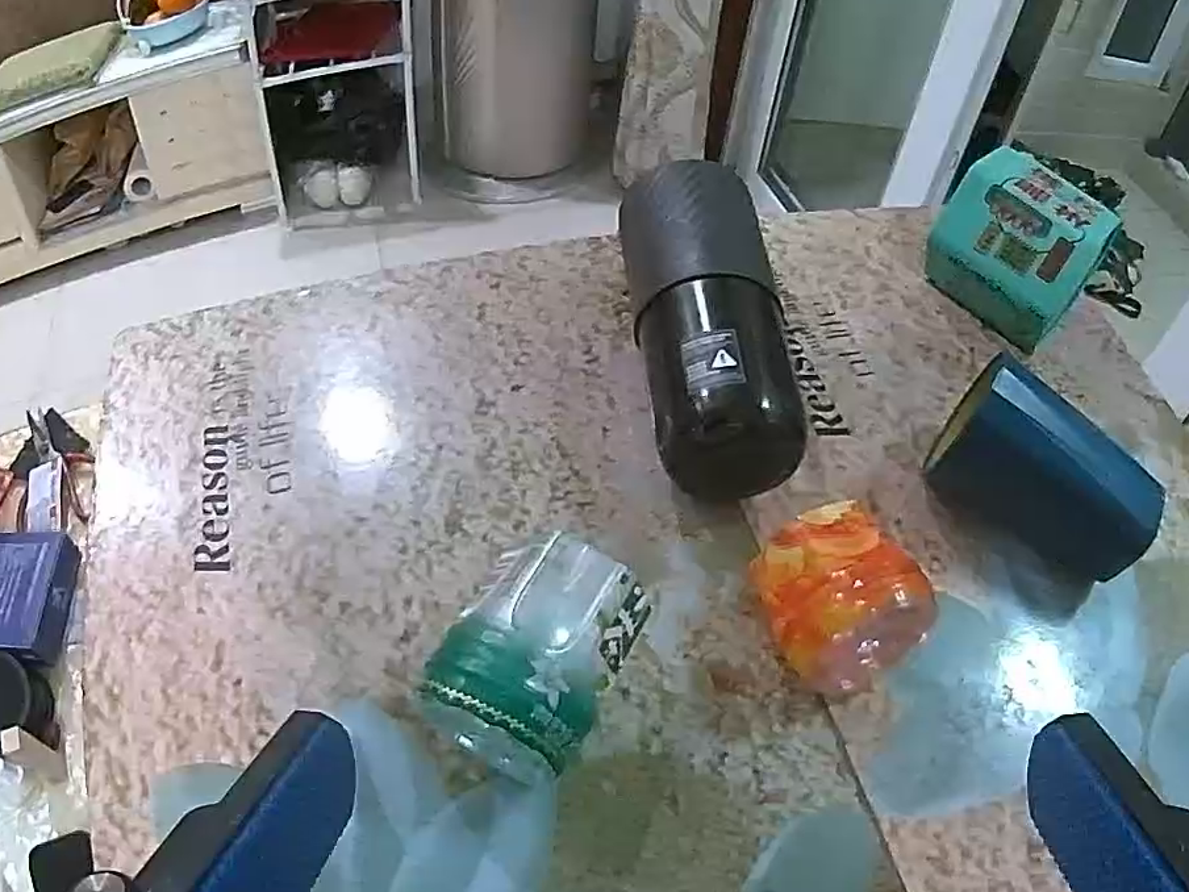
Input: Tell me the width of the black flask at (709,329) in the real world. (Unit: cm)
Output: ~6.8 cm.
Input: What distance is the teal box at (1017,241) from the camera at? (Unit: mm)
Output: ~428 mm.
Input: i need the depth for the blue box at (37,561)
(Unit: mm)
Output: ~878 mm.
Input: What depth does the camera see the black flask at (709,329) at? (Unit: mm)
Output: ~353 mm.
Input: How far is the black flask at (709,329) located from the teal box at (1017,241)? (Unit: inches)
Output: ~8.2 in.
